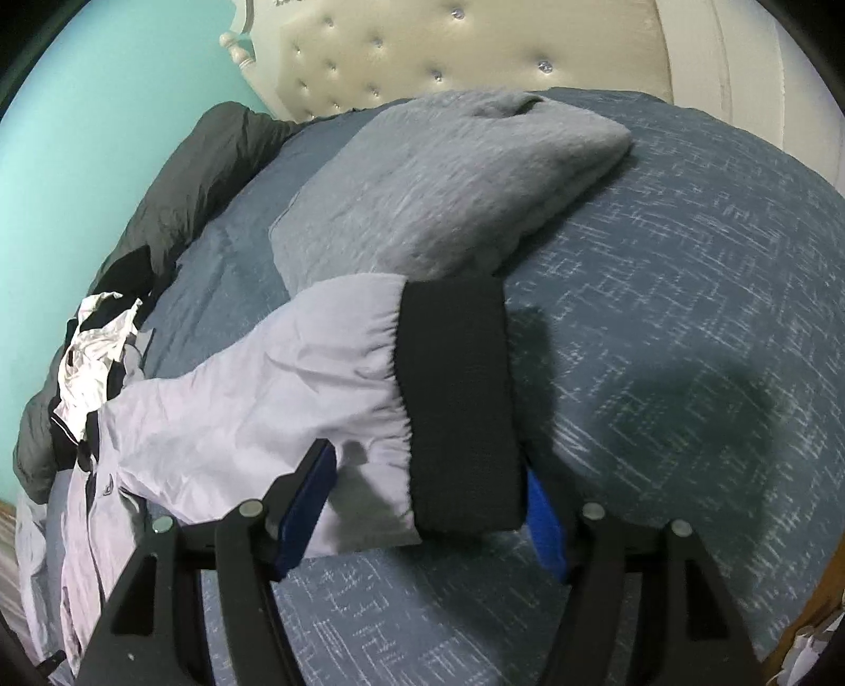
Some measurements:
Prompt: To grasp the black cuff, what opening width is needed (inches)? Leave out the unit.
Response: 1.3

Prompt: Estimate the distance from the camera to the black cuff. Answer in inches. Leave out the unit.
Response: 4.1

